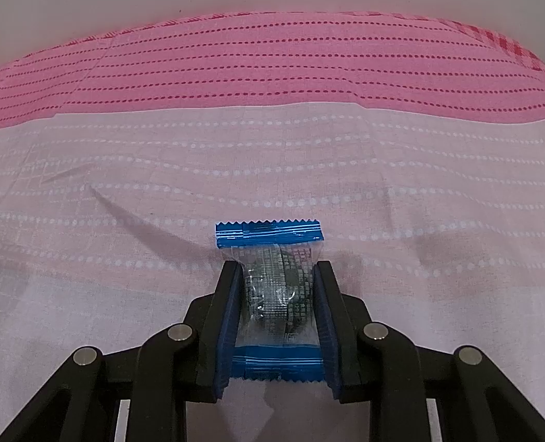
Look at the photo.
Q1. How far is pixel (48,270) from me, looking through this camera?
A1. 13.7 centimeters.

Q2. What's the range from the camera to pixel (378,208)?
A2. 15.9 centimeters.

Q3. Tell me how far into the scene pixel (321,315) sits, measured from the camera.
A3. 10.1 centimeters.

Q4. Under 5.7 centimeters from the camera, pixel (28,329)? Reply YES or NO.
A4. NO.

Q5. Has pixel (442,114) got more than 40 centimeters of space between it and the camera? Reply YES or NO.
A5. NO.

